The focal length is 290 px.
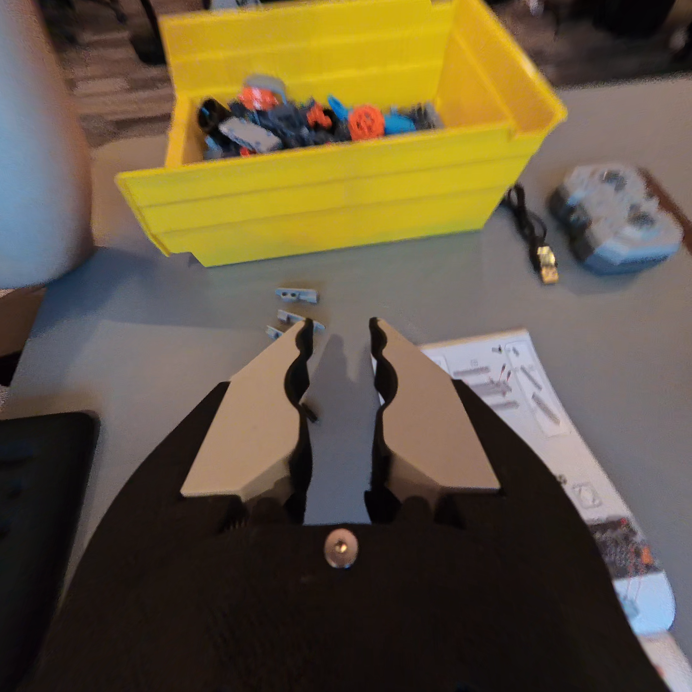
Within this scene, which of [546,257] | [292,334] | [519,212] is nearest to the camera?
[292,334]

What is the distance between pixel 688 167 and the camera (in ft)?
0.98

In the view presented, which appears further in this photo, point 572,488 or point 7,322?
point 7,322

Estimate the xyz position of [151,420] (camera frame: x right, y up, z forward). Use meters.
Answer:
(-0.144, -0.055, 0.214)

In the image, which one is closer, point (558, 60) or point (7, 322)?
point (7, 322)

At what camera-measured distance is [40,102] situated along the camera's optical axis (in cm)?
16.9

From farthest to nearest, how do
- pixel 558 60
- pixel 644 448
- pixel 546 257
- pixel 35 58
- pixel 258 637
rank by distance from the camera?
pixel 558 60 > pixel 546 257 > pixel 644 448 > pixel 35 58 > pixel 258 637

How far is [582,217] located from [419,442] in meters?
0.28

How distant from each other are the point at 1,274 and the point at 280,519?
1.066 ft

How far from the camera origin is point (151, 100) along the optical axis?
1685 millimetres

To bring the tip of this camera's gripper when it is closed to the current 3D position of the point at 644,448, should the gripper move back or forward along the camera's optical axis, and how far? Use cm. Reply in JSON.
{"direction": "forward", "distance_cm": 3.9}

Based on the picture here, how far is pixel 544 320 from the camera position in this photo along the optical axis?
0.769ft

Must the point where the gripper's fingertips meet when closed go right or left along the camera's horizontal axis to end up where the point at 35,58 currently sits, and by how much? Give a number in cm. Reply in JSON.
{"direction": "left", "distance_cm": 16.7}

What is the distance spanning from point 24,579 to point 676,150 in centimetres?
65.1

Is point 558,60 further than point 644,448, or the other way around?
point 558,60

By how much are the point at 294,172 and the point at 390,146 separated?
6.3 centimetres

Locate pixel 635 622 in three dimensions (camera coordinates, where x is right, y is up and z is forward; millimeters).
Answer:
(147, -141, 148)

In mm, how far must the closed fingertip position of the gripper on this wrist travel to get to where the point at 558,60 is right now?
2600

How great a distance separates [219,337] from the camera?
24.1 cm

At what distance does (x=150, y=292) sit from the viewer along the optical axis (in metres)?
0.26

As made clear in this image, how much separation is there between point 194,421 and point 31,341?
0.28 m

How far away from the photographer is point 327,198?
0.21 metres

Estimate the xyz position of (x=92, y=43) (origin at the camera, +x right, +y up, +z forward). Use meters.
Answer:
(-1.750, 2.094, 2.007)

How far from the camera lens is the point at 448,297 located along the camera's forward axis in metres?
0.25

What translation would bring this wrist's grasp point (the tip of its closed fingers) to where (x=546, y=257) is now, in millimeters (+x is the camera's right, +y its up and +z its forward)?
(175, 63, 97)

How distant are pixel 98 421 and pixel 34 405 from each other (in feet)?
0.18

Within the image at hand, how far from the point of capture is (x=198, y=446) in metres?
0.07
